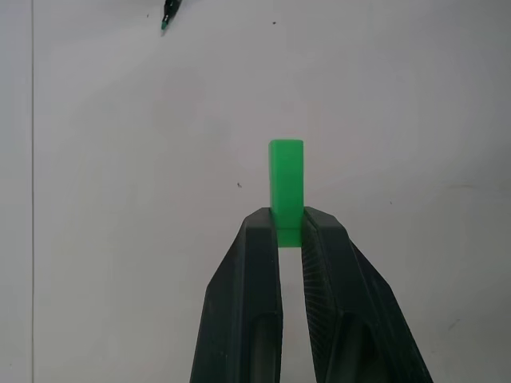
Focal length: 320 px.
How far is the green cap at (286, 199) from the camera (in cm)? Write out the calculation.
Actual size ≈ 3.2 cm
Edge pixels: (286, 140), (286, 246)
Size in the image = 246 - 140 = 106 px
Depth = focal length · actual size / size in the image = 320 · 3.2 / 106 = 9.7 cm
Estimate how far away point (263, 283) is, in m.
0.064
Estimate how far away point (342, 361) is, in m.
0.064
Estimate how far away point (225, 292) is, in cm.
6.5
